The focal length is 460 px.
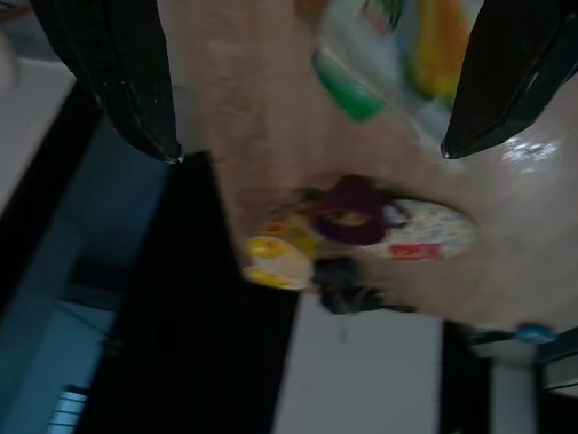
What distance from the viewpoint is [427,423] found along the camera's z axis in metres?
0.88

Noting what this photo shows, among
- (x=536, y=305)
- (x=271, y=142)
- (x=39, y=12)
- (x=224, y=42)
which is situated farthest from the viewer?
(x=536, y=305)

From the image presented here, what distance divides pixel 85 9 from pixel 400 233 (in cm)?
57.0

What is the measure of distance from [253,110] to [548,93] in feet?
1.35

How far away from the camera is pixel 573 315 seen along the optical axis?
2.675 ft

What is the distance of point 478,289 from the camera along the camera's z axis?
788mm

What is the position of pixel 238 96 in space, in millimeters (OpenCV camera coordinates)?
(-51, -122, 456)

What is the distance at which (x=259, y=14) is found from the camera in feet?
1.19

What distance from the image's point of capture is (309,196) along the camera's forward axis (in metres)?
0.58

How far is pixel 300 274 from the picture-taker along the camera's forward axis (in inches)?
22.64

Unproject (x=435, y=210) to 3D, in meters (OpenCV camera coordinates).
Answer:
(0.174, -0.008, 0.546)

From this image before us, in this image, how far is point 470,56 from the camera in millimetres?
99

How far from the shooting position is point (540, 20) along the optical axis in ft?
0.23

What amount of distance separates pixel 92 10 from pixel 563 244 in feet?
2.13

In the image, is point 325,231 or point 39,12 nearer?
point 39,12

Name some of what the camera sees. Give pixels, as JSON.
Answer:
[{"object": "blurred carton", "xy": [411, 6]}]

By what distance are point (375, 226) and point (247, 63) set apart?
23.9 centimetres
